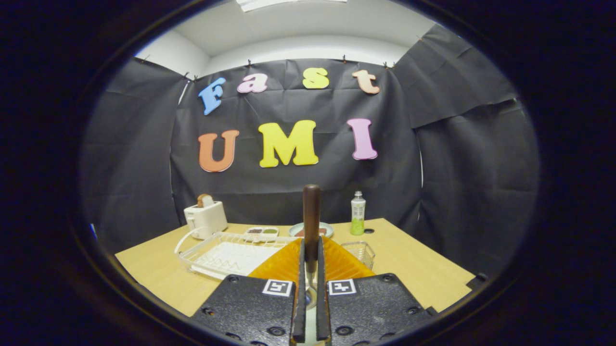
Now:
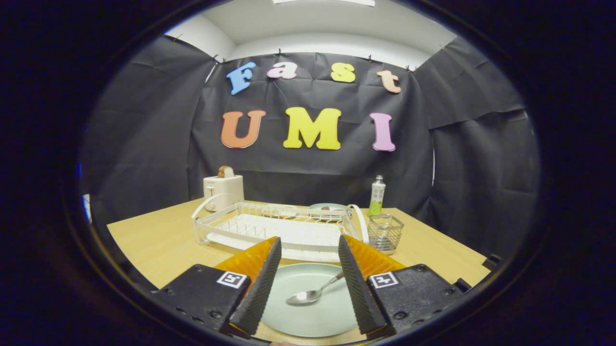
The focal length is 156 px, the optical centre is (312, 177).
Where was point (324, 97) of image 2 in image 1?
[297, 108]
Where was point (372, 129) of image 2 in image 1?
[351, 137]
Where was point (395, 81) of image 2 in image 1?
[373, 81]
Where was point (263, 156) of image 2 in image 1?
[242, 178]
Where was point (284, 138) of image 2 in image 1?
[260, 158]
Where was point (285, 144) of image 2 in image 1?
[261, 164]
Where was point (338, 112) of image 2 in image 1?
[312, 124]
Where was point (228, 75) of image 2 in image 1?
[200, 94]
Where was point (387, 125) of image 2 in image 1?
[367, 131]
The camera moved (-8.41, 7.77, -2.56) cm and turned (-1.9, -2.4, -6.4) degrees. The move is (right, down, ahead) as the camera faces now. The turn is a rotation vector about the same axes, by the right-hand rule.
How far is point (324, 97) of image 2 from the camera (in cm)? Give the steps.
Match in image 1: (297, 108)
Lens distortion: too large to triangulate
Depth: about 90.3 cm
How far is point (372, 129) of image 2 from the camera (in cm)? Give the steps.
Match in image 1: (351, 137)
Lens distortion: too large to triangulate
Depth: about 89.9 cm
